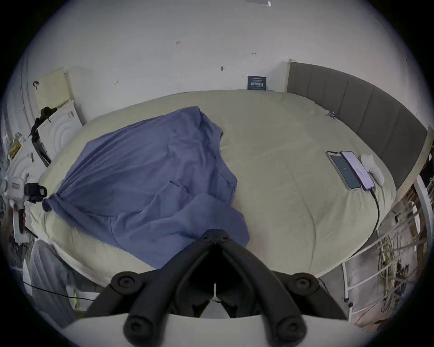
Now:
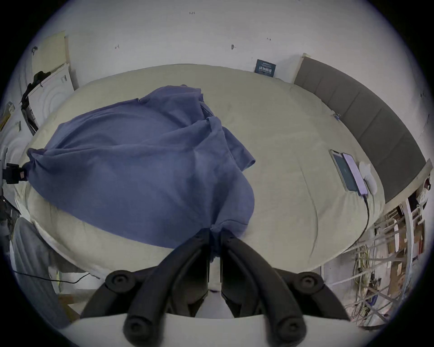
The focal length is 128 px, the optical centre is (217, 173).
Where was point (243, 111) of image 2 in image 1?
[234, 134]
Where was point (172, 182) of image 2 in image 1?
[173, 208]
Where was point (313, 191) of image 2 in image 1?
[308, 199]
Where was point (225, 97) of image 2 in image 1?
[217, 123]
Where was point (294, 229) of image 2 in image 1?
[288, 238]
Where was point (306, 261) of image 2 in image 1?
[305, 268]
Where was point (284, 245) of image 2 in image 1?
[278, 254]
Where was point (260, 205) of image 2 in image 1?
[252, 220]
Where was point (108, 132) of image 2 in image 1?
[118, 169]
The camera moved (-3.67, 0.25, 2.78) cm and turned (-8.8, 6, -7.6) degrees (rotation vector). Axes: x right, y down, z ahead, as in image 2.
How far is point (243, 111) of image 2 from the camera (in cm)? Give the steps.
Match in image 1: (234, 134)
Lens distortion: too large to triangulate
Estimated depth ≈ 30.7 cm
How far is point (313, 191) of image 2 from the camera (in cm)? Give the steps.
Match in image 1: (308, 199)
Lens distortion: too large to triangulate
Estimated depth ≈ 20.0 cm
